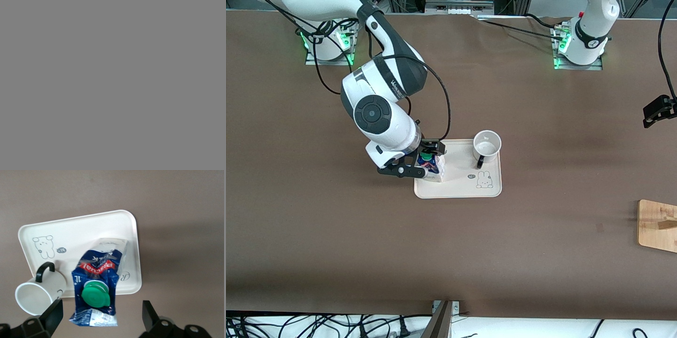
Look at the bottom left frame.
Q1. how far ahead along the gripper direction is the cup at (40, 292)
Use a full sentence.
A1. The fingertips would come level with the cup at (40, 292) after a forward move of 19.7 cm.

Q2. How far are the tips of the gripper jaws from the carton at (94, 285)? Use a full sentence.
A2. From the end effector fingertips to the carton at (94, 285) it is 2.8 cm.

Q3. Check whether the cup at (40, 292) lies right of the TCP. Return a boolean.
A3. false

